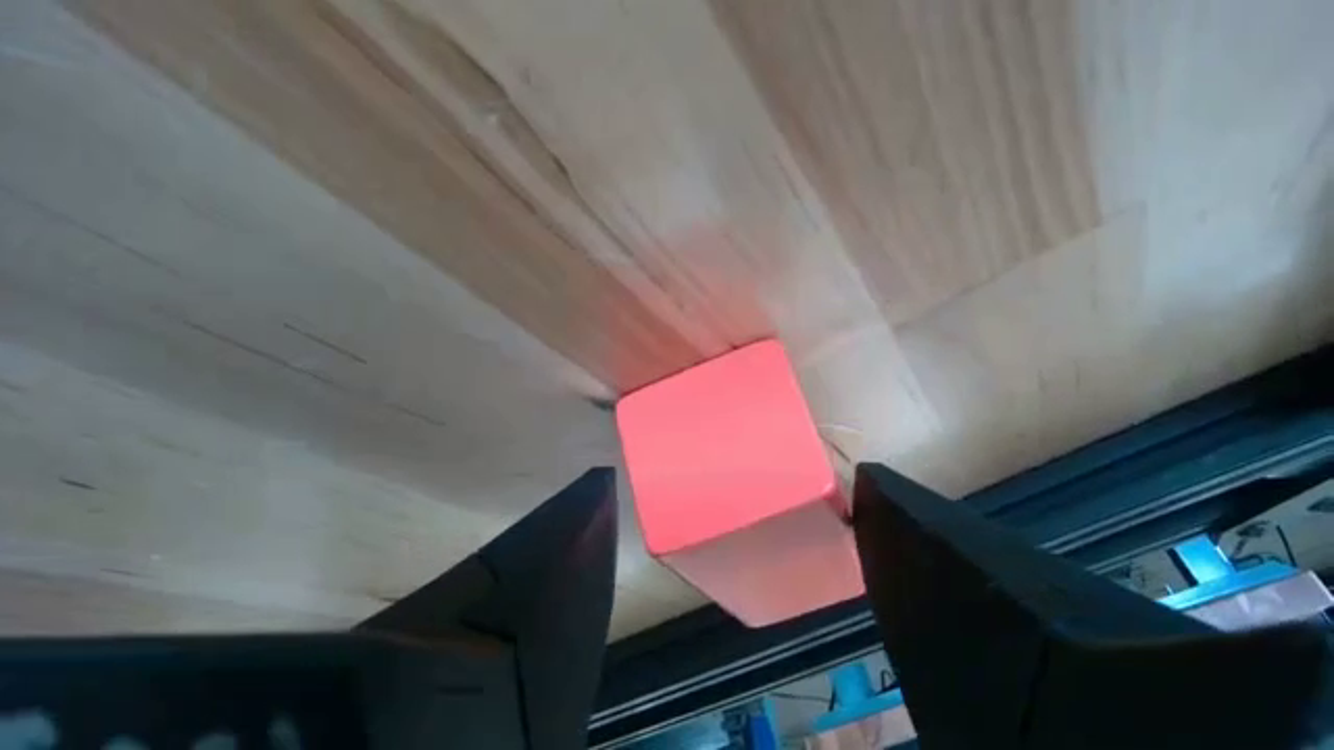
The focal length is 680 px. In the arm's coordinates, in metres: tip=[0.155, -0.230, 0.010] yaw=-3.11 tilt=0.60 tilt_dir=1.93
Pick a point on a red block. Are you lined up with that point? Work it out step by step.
Red block: at (738, 498)
Where the gripper would land if it went straight down: (743, 491)
Offset right in the image: about -0.003 m
Offset up in the image: about 0.008 m
Image right, in the arm's axes = (cos(yaw), sin(yaw)) = (cos(-3.11), sin(-3.11)) = (-1.000, -0.032)
Image up, in the arm's axes = (-sin(yaw), cos(yaw)) = (0.032, -1.000)
Move = offset right * image right + offset up * image up = -0.003 * (-1.000, -0.032) + 0.008 * (0.032, -1.000) = (0.003, -0.008) m
New position = tip + move = (0.155, -0.230) + (0.003, -0.008) = (0.158, -0.238) m
Length of the move = sqrt(0.003^2 + (-0.008)^2) = 0.009 m
Lined up (within 0.02 m)? 0.009 < 0.02, so yes
